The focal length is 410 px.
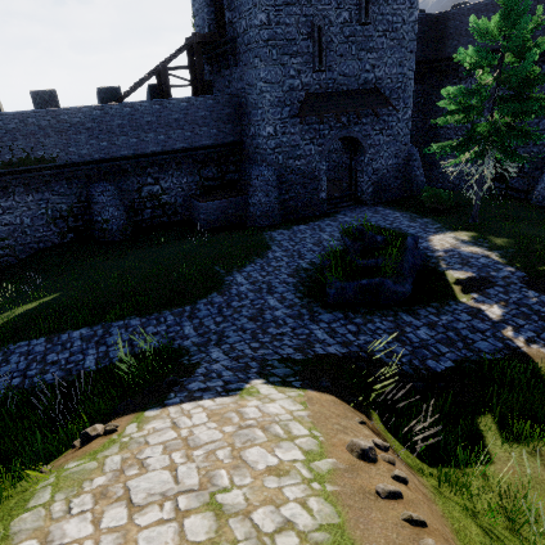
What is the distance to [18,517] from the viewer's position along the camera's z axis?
3.39m

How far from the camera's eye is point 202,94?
23742 mm

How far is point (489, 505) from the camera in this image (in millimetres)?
5513

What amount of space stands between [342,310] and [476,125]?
38.3 feet

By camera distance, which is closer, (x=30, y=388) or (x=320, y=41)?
(x=30, y=388)

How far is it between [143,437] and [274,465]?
6.01 feet

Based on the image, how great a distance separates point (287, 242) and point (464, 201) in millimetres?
10919

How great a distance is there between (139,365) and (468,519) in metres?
7.31

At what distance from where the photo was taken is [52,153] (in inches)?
801

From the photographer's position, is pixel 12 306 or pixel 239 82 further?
pixel 239 82

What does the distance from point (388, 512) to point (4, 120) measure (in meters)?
22.6

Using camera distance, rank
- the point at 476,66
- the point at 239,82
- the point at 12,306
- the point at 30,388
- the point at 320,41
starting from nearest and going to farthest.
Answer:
the point at 30,388 → the point at 12,306 → the point at 476,66 → the point at 320,41 → the point at 239,82

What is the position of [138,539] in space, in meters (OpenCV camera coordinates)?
(-1.03, 2.04, 2.99)

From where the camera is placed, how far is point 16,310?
15015 mm

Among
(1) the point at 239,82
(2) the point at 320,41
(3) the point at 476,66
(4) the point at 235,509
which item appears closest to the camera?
(4) the point at 235,509

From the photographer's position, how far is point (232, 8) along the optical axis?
72.3 feet

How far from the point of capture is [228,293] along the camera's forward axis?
14.1m

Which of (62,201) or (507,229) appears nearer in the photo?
(507,229)

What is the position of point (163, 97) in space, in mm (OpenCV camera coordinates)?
(-6366, -10117, 24172)

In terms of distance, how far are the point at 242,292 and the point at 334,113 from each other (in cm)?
1389

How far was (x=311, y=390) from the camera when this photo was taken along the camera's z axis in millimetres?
6620

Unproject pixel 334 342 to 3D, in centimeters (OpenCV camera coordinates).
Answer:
(150, 174, 1005)

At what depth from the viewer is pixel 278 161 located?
22.6m
